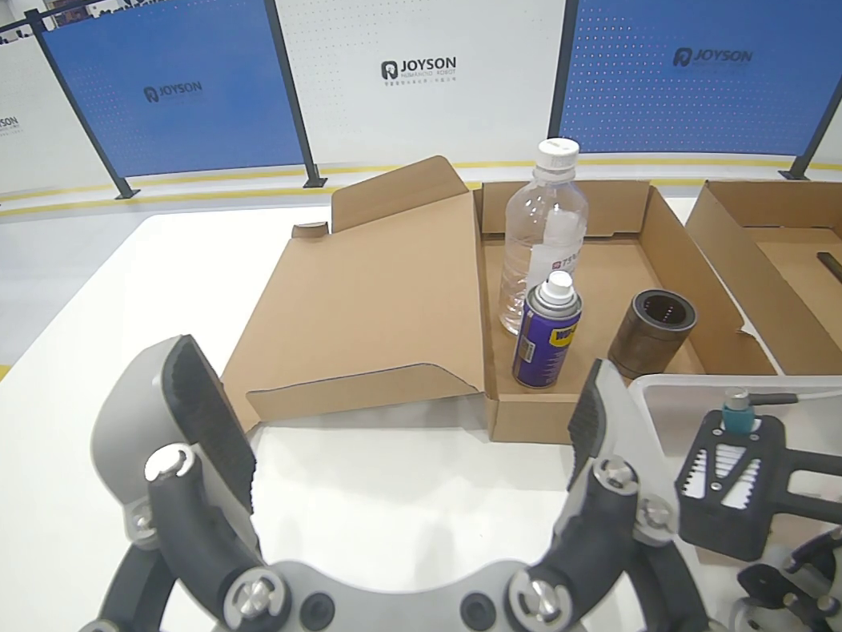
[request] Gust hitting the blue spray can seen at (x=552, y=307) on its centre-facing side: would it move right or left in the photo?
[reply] Right
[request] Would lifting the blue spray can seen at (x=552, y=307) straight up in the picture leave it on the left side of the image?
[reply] No
